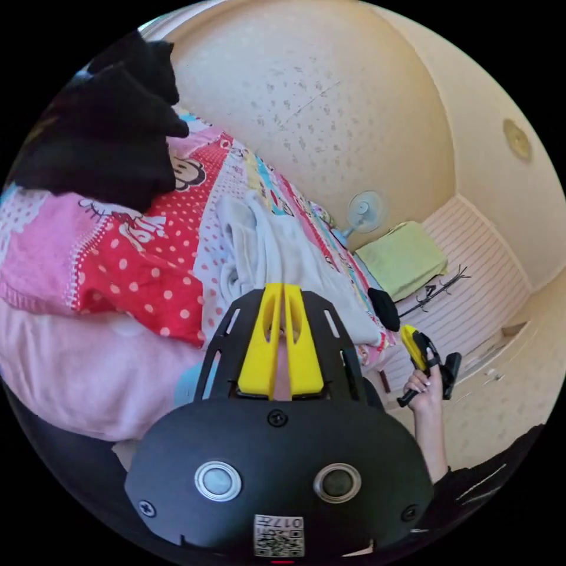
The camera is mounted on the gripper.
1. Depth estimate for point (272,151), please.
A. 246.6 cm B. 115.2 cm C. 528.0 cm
B
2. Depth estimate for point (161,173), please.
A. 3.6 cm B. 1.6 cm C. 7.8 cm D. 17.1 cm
D
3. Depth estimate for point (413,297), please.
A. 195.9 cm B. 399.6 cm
A
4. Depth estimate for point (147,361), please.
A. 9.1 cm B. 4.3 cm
A
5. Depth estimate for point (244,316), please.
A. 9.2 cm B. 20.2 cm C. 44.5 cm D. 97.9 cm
A
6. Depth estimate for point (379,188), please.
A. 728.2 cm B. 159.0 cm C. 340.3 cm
B
